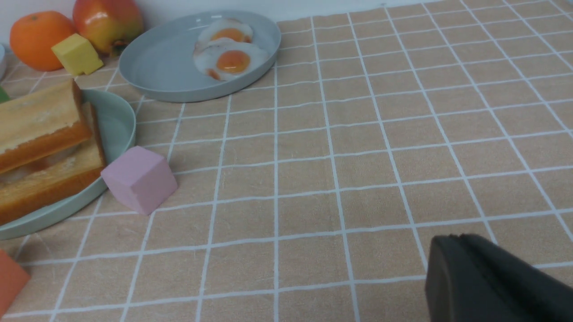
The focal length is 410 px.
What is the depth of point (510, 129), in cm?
33.9
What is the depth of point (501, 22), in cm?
47.0
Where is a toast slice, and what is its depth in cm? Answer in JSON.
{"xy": [28, 193], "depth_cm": 31.7}
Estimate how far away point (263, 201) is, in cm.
31.1
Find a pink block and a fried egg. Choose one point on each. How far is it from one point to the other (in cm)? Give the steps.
Pink block: at (138, 177), depth ≈ 29.6 cm
Fried egg: at (227, 58), depth ≈ 45.3 cm
Difference across the image ≈ 13.5 cm
Depth difference = 45.3 − 29.6 = 15.7 cm
Total distance = √(difference across the image² + depth difference²) = √(13.5² + 15.7²) = 20.7 cm
